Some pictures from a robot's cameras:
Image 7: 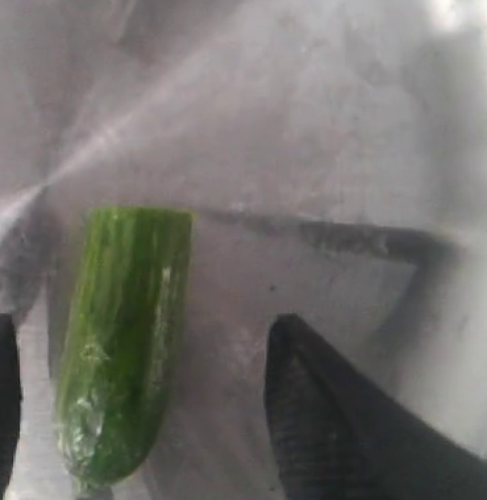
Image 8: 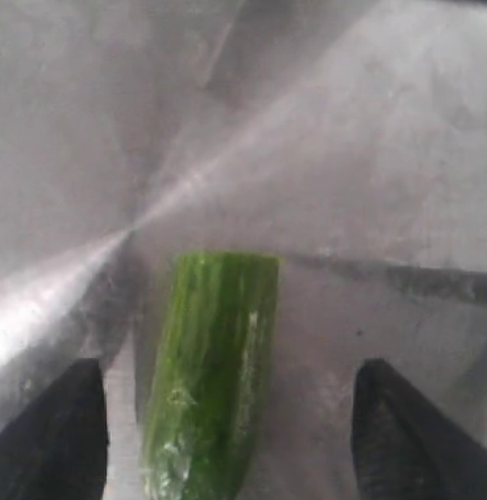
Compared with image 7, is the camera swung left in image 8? yes
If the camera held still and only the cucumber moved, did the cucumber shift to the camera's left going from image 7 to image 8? no
